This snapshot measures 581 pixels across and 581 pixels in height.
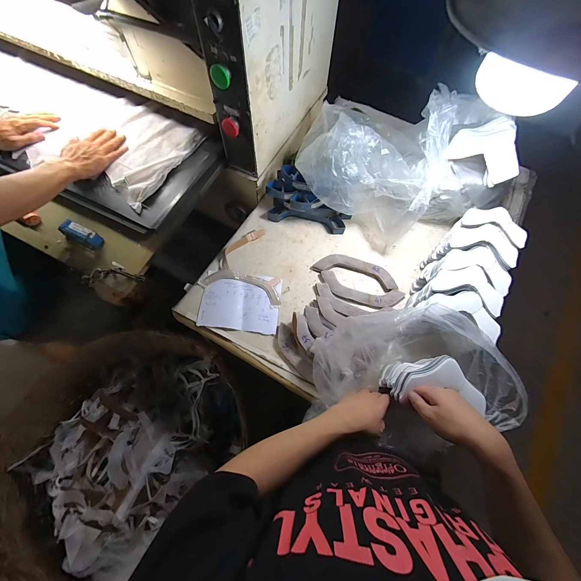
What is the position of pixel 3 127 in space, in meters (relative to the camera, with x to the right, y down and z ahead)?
(-0.716, -0.407, 0.673)

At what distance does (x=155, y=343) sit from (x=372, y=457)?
2.986 ft

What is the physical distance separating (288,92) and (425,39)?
1249mm

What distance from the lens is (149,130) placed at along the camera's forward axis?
73.3 centimetres

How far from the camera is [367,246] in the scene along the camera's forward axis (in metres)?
0.80

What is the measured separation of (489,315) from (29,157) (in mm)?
1173

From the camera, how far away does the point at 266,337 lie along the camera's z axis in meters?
0.68

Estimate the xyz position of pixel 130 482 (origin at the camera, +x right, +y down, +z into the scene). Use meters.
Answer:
(-0.437, 0.525, 0.736)

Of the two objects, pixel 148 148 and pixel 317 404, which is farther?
pixel 148 148

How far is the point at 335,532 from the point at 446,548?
0.10m

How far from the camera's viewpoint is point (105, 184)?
67.7 centimetres

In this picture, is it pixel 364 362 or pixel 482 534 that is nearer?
pixel 482 534

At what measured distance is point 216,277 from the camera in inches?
28.85

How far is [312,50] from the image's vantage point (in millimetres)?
717

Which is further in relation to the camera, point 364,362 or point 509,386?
point 364,362

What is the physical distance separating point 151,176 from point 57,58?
45.4 centimetres

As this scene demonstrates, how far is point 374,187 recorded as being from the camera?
0.70 metres

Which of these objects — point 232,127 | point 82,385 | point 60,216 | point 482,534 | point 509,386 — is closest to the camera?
point 482,534

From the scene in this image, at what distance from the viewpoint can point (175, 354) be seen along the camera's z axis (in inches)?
44.53

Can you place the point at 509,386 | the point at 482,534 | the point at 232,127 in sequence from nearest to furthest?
the point at 482,534 < the point at 509,386 < the point at 232,127

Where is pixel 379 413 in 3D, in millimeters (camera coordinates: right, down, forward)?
(167, 230, 504)

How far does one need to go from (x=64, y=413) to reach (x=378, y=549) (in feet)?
4.11

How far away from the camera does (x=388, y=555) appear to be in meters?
0.22
